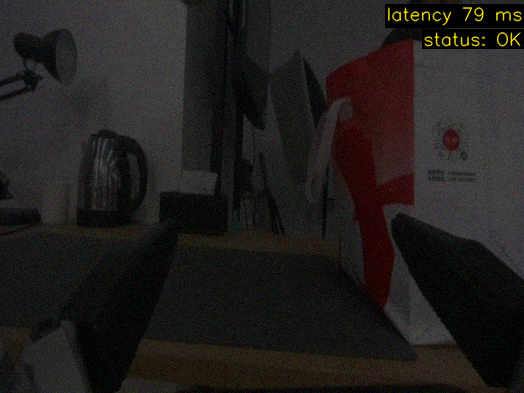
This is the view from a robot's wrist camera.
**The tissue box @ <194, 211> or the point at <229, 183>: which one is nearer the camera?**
the tissue box @ <194, 211>

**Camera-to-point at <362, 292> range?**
47.8 cm

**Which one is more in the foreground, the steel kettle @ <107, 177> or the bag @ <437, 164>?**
the bag

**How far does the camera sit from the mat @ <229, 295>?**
43.2 cm

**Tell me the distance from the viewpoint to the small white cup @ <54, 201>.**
79.6 cm

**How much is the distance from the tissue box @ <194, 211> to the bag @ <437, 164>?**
68.4 cm

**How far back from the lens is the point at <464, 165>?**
32.8 cm

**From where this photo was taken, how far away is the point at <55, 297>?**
37.2 cm

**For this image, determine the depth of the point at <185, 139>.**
98.6 cm

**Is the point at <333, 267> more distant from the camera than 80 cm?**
no

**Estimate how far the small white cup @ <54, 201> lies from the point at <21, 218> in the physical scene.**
10.1 cm

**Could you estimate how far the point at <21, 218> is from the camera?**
78.7 cm

